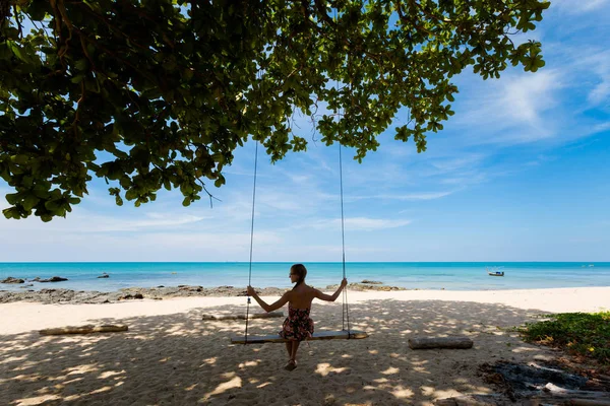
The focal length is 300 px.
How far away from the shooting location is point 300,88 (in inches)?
185

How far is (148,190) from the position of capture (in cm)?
464

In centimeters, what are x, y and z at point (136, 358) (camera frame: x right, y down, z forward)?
(-333, 309, 601)

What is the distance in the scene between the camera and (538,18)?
384 centimetres

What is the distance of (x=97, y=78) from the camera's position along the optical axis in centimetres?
303

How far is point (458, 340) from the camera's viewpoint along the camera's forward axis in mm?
6051

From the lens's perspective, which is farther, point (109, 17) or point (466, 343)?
point (466, 343)

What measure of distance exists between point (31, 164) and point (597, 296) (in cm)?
2229

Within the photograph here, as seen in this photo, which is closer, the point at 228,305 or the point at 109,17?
the point at 109,17

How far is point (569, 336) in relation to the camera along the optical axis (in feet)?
21.0

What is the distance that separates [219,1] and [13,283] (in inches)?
1701

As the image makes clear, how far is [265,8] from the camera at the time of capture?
4.47m

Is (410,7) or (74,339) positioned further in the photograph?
(74,339)

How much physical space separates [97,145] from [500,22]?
5.93m

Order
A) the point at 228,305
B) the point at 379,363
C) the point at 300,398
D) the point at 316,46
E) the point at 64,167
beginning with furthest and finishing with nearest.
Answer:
the point at 228,305, the point at 316,46, the point at 379,363, the point at 300,398, the point at 64,167

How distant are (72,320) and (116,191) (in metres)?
8.19

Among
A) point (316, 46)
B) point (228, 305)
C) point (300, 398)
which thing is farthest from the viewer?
point (228, 305)

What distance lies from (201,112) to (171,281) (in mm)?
41162

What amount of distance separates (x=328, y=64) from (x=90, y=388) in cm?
673

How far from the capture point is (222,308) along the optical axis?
12562 mm

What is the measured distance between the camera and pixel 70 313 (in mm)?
11891

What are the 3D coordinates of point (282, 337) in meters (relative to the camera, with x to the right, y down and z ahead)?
(-0.39, 2.32, 5.23)

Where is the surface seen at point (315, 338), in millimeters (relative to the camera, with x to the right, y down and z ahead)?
(184, 2339, 5238)
